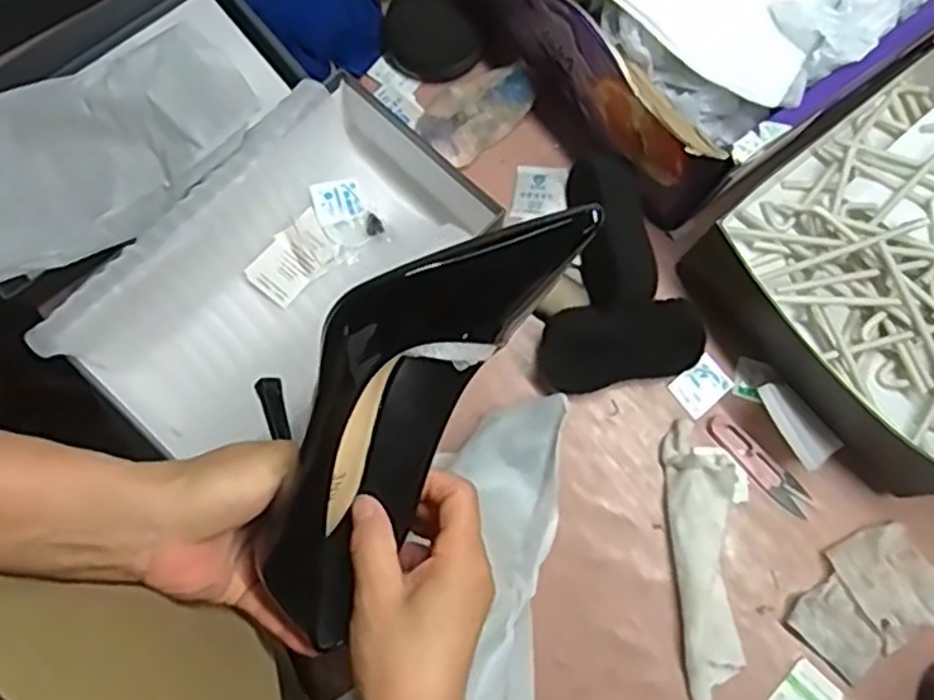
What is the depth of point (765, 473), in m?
0.615
